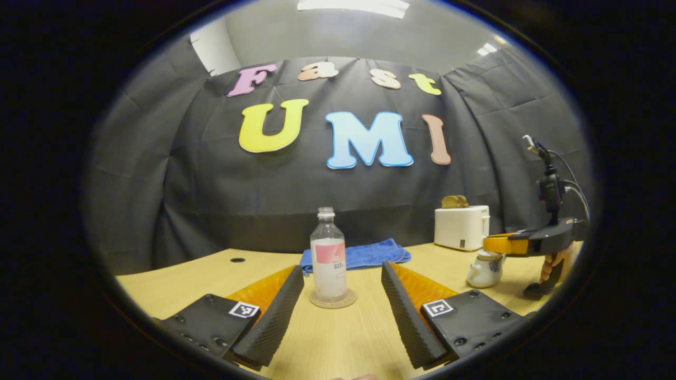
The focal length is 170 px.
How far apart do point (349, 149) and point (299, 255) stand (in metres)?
0.543

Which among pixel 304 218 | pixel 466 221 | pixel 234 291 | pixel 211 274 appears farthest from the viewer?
pixel 304 218

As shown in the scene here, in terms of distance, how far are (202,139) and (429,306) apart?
3.628 ft

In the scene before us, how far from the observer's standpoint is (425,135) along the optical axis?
72.7cm

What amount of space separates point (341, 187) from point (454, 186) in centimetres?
57.5

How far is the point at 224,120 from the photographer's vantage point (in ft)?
2.301

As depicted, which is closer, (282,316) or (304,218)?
(282,316)

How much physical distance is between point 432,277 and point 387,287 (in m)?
0.313

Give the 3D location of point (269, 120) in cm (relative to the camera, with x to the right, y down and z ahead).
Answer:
(-33.8, -40.7, 70.8)

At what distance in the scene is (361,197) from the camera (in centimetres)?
67.7

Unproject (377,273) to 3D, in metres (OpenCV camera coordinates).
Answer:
(0.112, 0.255, 0.414)

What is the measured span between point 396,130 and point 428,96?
1.429 ft

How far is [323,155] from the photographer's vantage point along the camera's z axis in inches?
27.23

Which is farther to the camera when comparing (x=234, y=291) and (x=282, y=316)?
(x=234, y=291)

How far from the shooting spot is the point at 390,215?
0.673 meters

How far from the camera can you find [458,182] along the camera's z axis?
705 millimetres

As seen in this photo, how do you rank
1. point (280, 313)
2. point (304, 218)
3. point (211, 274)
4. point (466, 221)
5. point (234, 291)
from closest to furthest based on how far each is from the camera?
point (280, 313), point (234, 291), point (211, 274), point (466, 221), point (304, 218)

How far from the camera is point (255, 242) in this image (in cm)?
64.6

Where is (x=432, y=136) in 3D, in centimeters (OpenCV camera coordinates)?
(48.7, -33.1, 72.7)

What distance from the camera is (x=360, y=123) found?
0.718 m

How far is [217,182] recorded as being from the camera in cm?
66.0

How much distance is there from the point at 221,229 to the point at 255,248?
0.685 feet
